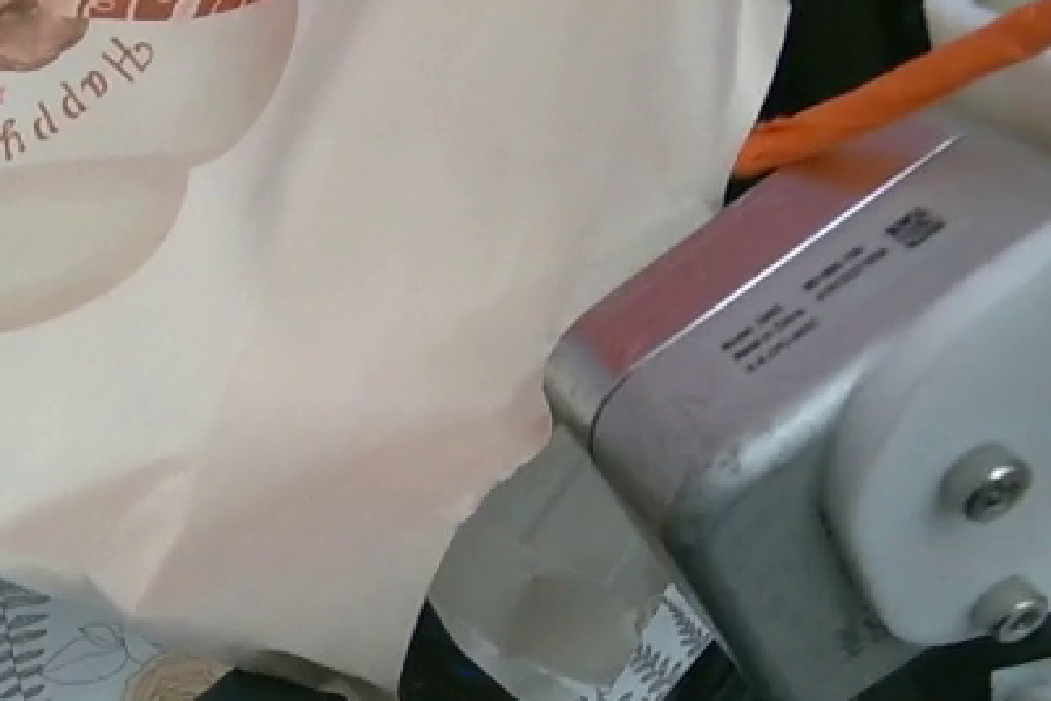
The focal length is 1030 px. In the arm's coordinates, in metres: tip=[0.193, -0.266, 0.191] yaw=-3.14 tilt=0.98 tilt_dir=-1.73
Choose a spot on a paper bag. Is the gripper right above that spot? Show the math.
Paper bag: pixel (155, 187)
Spot straight below the gripper: (254, 558)
Gap right in the image ≈ -0.032 m
Gap up in the image ≈ 0.045 m
Image right, in the arm's axes = (cos(yaw), sin(yaw)) = (cos(-3.14), sin(-3.14)) = (-1.000, -0.002)
Image up, in the arm's axes = (-sin(yaw), cos(yaw)) = (0.002, -1.000)
Move = gap right × image right + gap up × image up = -0.032 × (-1.000, -0.002) + 0.045 × (0.002, -1.000) = (0.032, -0.045) m
Goal = tip + move = (0.193, -0.266) + (0.032, -0.045) = (0.225, -0.311) m
Distance to move = √(0.032² + (-0.045)²) = 0.055 m
Lined up (within 0.02 m)? 0.055 ≥ 0.02, so no
